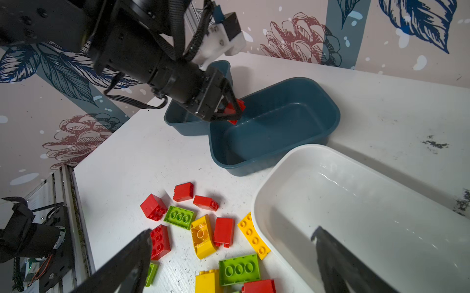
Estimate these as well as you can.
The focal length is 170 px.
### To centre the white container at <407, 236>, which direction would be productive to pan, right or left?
right

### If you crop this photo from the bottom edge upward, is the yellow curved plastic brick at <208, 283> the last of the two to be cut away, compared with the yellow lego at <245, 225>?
no

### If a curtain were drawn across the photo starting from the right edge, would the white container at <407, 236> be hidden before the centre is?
yes

